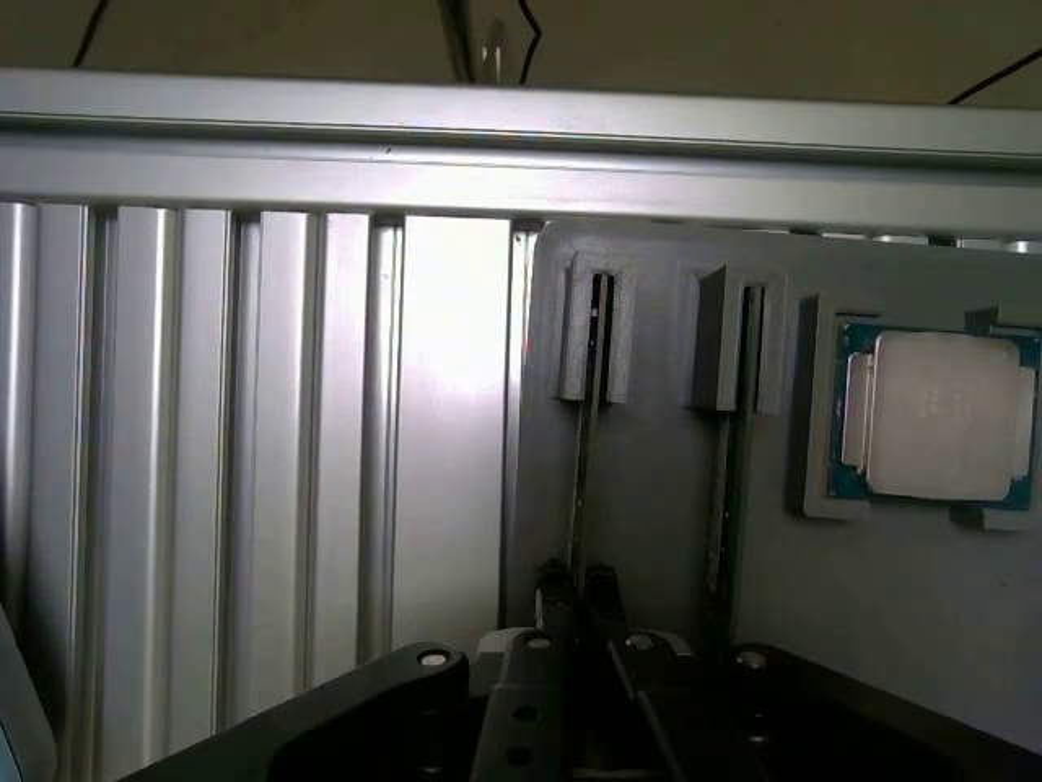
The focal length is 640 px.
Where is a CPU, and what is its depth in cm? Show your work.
Position in the image: (938, 417)
Edge pixels: (929, 501), (940, 332)
Apparent span = √((940 - 929)² + (501 - 332)²) = 169 px
True span ≈ 4.3 cm
Depth = focal length · true span / apparent span = 640 · 4.3 / 169 = 16.3 cm
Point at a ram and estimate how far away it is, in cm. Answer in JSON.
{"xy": [582, 473], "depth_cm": 16.9}
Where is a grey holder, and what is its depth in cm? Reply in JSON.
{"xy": [652, 538], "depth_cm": 17.3}
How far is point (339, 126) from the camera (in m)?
0.18
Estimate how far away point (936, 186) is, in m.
0.18
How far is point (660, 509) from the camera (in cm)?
17.3
